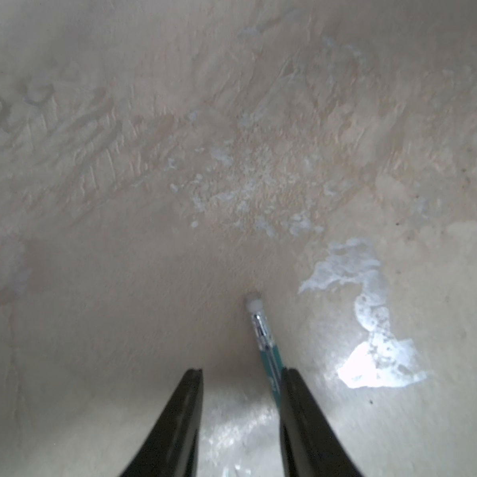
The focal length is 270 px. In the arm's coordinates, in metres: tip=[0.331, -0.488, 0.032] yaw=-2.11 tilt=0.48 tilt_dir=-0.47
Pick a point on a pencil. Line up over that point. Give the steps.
Pencil: pixel (264, 334)
Going straight down, the gripper lands at: (247, 377)
Gap right in the image ≈ 0.006 m
Gap up in the image ≈ 0.015 m
Image right, in the arm's axes = (cos(yaw), sin(yaw)) = (cos(-2.11), sin(-2.11)) = (-0.513, -0.858)
Image up, in the arm's axes = (-sin(yaw), cos(yaw)) = (0.858, -0.513)
Move = gap right · image right + gap up · image up = 0.006 · (-0.513, -0.858) + 0.015 · (0.858, -0.513) = (0.010, -0.013) m
Goal = tip + move = (0.331, -0.488) + (0.010, -0.013) = (0.341, -0.501) m
Distance to move = √(0.010² + (-0.013)²) = 0.016 m
Already lined up (within 0.02 m)? 0.016 < 0.02, so yes
